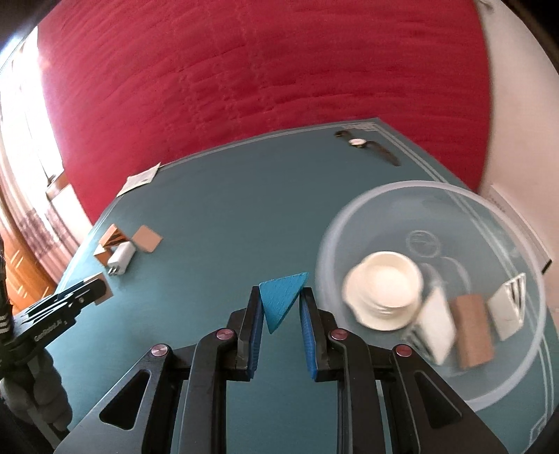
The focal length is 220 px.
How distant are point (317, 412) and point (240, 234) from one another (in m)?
0.205

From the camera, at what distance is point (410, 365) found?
0.057 metres

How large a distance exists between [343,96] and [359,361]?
0.581 m

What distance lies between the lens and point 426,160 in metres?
0.294

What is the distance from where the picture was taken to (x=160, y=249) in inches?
10.68

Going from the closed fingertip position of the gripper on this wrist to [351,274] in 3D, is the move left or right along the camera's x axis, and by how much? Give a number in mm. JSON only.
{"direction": "right", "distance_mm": 58}

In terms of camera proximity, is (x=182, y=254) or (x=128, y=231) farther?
(x=128, y=231)

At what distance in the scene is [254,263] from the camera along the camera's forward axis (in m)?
0.218

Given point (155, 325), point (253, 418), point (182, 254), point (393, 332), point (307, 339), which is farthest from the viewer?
point (182, 254)

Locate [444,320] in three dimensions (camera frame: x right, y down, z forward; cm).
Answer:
(11.3, 5.7, 10.9)

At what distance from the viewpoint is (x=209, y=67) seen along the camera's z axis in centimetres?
40.6

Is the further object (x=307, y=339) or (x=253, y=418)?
(x=253, y=418)

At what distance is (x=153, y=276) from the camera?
0.235 meters

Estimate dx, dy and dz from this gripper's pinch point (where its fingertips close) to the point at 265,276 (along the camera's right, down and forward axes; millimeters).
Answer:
(-16, 1, 73)

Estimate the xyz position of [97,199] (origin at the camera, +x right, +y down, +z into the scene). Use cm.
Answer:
(-76.1, -15.8, 65.2)

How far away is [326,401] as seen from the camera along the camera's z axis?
0.112 meters

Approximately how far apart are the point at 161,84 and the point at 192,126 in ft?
0.563

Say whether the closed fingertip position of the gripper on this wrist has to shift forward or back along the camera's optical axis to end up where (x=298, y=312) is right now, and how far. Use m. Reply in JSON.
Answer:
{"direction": "forward", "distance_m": 0.040}

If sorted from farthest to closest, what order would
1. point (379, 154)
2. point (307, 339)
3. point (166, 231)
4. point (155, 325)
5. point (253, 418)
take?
point (379, 154) > point (166, 231) > point (155, 325) > point (253, 418) > point (307, 339)

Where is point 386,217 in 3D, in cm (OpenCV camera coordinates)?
(11.0, -2.1, 20.4)

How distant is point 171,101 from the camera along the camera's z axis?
0.458 meters

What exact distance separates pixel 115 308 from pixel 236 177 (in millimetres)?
289

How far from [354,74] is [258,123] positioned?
291 millimetres

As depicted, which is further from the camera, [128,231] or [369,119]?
[369,119]

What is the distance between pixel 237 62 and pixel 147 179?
1.290 feet

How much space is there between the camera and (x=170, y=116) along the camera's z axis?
0.486 metres

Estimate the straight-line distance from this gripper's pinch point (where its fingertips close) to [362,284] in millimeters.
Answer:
59
